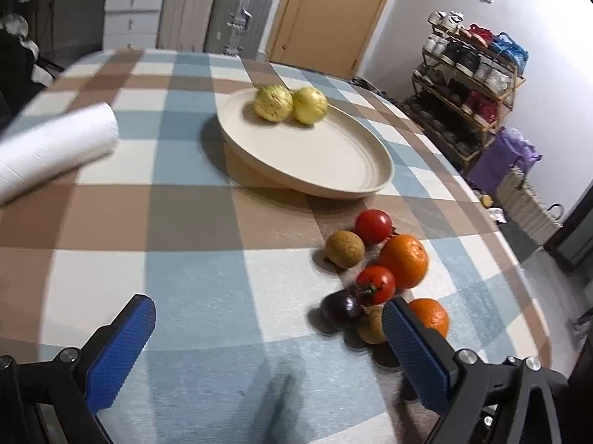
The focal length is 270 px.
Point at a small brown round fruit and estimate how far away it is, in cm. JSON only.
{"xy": [345, 246], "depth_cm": 17.7}
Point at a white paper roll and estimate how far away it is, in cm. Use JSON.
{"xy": [64, 143], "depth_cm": 16.0}
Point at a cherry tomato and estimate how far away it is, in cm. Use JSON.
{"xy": [375, 283], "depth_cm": 15.8}
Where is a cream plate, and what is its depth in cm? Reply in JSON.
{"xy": [331, 159], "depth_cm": 28.6}
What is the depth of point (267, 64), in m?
0.499
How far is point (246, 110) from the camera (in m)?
0.301
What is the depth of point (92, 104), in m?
0.257
